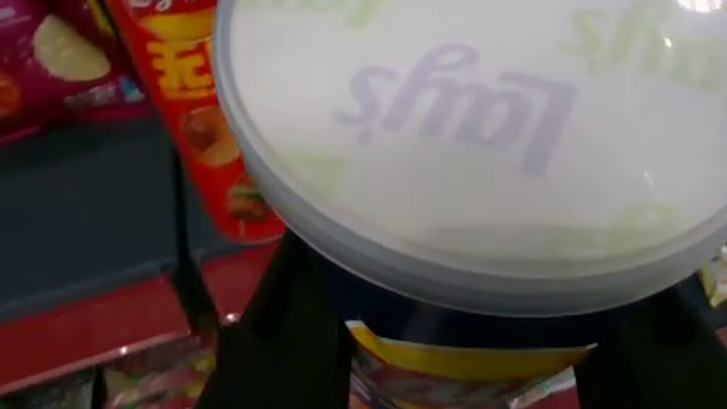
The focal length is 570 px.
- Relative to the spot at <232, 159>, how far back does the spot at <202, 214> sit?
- 2.7 inches
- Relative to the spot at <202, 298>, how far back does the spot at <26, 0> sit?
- 2.5 inches
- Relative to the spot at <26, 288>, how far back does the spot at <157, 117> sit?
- 4.3 inches
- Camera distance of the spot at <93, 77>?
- 17.5 inches
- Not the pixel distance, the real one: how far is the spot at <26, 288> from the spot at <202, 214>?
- 4.1 inches
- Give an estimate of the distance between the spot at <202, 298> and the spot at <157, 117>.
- 6.6 inches
